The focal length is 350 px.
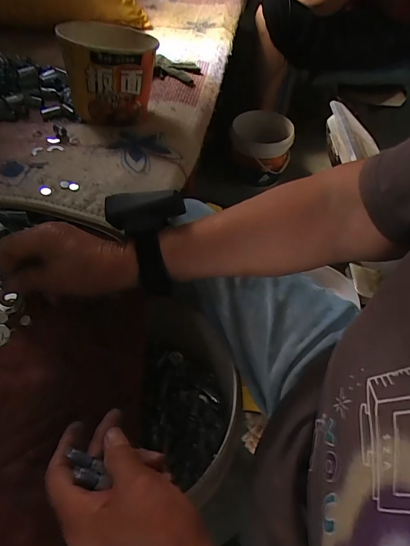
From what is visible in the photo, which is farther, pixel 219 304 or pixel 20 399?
pixel 219 304

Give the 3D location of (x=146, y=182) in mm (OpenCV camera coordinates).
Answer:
(-74, -115, 448)

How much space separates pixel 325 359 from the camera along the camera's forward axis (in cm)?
38.8

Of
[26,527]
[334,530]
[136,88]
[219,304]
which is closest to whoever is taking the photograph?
[334,530]

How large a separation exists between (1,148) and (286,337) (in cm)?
45.8

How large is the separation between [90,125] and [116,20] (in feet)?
1.505

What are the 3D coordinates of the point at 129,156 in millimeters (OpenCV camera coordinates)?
(-101, -155, 471)

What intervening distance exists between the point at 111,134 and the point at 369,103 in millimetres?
1097

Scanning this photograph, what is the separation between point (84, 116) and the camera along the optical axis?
1.808ft

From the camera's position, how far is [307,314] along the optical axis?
41.3cm

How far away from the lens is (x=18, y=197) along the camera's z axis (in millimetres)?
399

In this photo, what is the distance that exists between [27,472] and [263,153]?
1058 millimetres

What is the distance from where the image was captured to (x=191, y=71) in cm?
70.2

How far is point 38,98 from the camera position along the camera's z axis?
0.613 m

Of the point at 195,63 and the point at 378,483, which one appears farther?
the point at 195,63

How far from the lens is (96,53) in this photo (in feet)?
1.545

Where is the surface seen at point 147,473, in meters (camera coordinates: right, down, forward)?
(-0.037, 0.131, 0.231)

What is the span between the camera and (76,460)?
0.796 ft

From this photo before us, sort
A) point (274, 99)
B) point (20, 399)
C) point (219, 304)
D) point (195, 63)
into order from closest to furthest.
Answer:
point (20, 399) → point (219, 304) → point (195, 63) → point (274, 99)

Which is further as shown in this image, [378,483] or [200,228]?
[200,228]

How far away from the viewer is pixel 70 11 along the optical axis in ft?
2.667

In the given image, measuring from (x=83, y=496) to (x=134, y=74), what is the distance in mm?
509

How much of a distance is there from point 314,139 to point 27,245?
118.7cm
